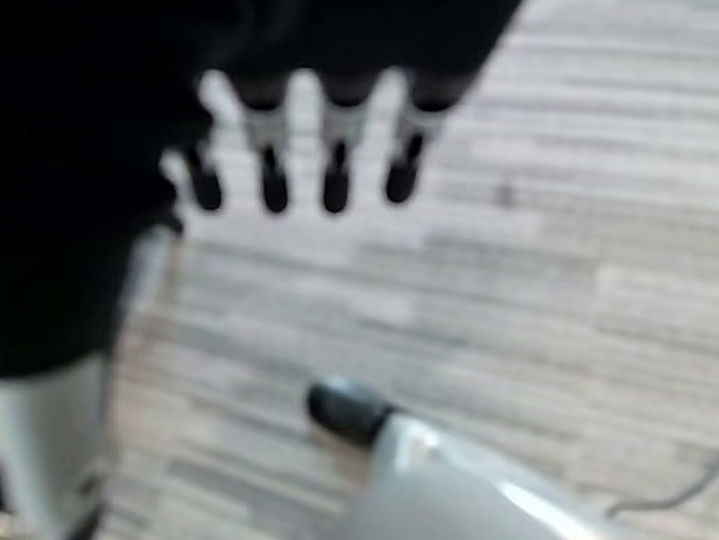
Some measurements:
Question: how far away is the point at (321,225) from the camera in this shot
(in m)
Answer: 0.569

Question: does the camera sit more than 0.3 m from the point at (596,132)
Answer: Yes.

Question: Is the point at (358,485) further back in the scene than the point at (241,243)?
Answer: No.

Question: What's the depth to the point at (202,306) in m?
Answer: 0.553

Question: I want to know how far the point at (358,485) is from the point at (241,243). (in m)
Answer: 0.331

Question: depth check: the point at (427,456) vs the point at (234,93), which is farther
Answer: point at (427,456)

